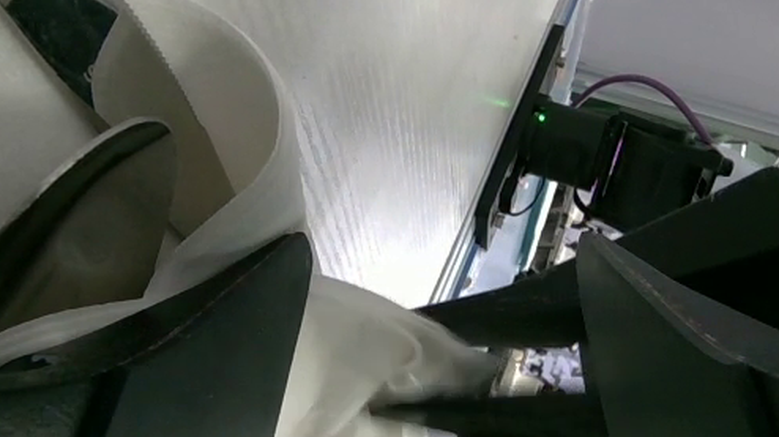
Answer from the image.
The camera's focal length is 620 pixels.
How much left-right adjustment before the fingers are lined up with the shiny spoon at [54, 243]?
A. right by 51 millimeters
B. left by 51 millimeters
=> B
